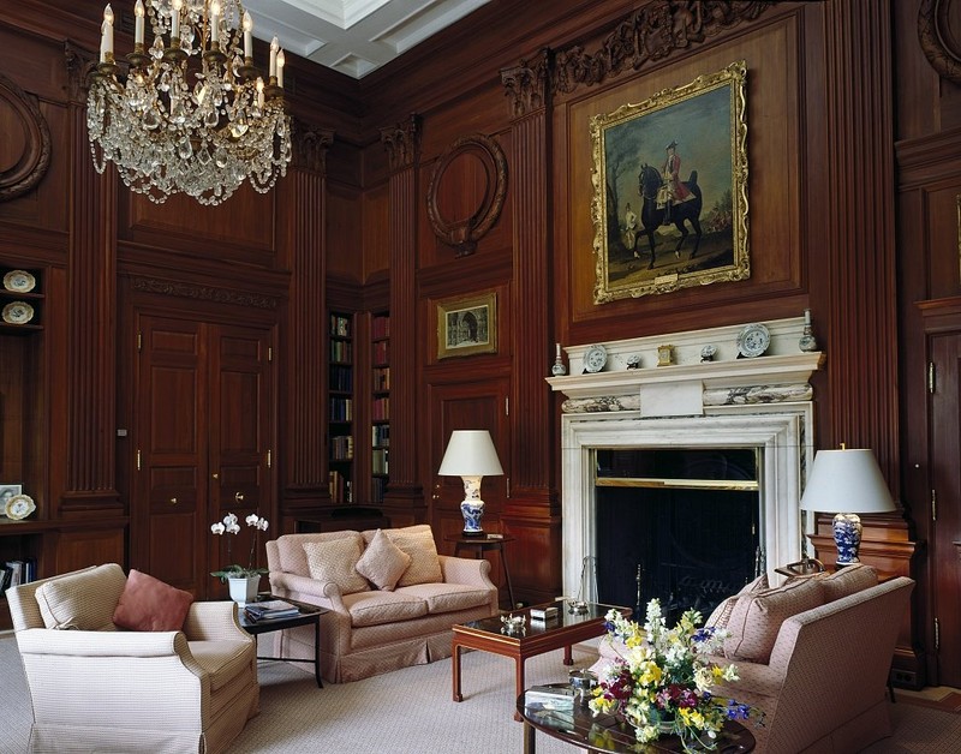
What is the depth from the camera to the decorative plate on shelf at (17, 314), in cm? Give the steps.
Opposite edges: (0, 313), (34, 313)
Physical size across the line of sight ≈ 26.0 cm
Size in pixels = 34 − 0 = 34 px
Focal length ≈ 840 px
Distance from the camera = focal length × physical size / size in pixels = 840 × 26.0 / 34 = 642.4 cm
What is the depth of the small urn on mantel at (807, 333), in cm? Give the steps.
Opposite edges: (804, 310), (812, 352)
Physical size across the line of sight ≈ 26.0 cm
Size in pixels = √((812 − 804)² + (352 − 310)²) = 43 px
Distance from the camera = focal length × physical size / size in pixels = 840 × 26.0 / 43 = 507.9 cm
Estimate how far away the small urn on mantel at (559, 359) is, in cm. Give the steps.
Opposite edges: (557, 342), (560, 376)
Physical size across the line of sight ≈ 26.1 cm
Size in pixels = √((560 − 557)² + (376 − 342)²) = 34 px
Distance from the camera = focal length × physical size / size in pixels = 840 × 26.1 / 34 = 644.8 cm
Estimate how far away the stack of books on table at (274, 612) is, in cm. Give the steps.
Opposite edges: (244, 616), (298, 608)
Physical size across the line of sight ≈ 31.1 cm
Size in pixels = √((298 − 244)² + (616 − 608)²) = 55 px
Distance from the camera = focal length × physical size / size in pixels = 840 × 31.1 / 55 = 475.0 cm
